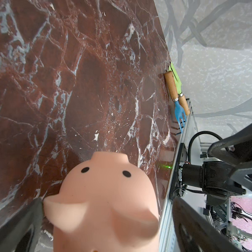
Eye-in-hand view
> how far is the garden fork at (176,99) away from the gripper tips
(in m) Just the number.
0.433
